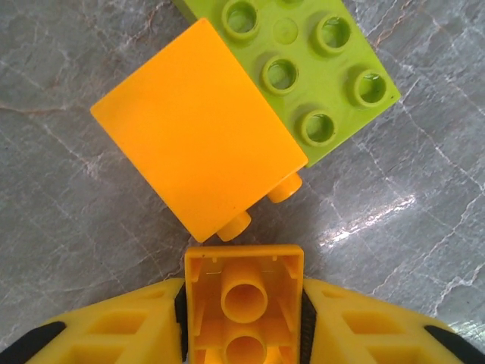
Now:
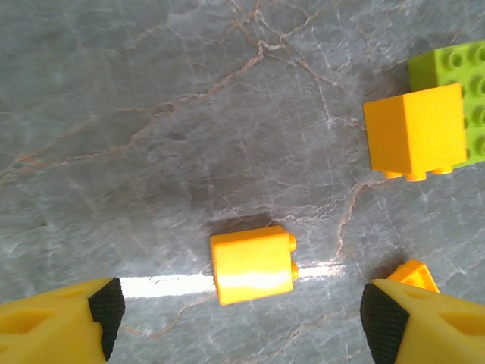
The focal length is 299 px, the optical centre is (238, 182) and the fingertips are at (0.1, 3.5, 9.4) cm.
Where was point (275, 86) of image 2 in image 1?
out of view
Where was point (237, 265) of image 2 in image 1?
out of view
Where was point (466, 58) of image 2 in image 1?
out of view
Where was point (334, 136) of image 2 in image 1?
[112, 186]
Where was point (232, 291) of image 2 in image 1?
out of view
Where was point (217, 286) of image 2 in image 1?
out of view
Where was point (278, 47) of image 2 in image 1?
out of view
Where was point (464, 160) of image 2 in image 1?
[306, 160]
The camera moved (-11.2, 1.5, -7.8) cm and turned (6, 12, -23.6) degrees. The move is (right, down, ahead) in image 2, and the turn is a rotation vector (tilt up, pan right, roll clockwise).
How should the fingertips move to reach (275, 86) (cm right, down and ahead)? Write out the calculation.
Match in image 1: out of view, so can't triangulate
Depth ≈ 15.4 cm
Right of the camera = (x - centre x) * depth / focal length = (275 - 238) * 15.4 / 299 = 1.9 cm
Down from the camera = (y - centre y) * depth / focal length = (86 - 182) * 15.4 / 299 = -4.9 cm
From the fingertips = (right, down, depth) - fingertips = (1.9, -4.9, 15.4) - (0.1, 3.5, 9.4) = (1.8, -8.4, 6.0) cm
Would the fingertips close on that exact spot? no
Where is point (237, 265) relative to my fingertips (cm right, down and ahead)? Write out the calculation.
Match in image 1: out of view, so can't triangulate
Depth ≈ 14.5 cm
Right of the camera = (x - centre x) * depth / focal length = (237 - 238) * 14.5 / 299 = 0.0 cm
Down from the camera = (y - centre y) * depth / focal length = (265 - 182) * 14.5 / 299 = 4.0 cm
From the fingertips = (right, down, depth) - fingertips = (0.0, 4.0, 14.5) - (0.1, 3.5, 9.4) = (-0.1, 0.5, 5.1) cm
Would the fingertips close on that exact spot? no
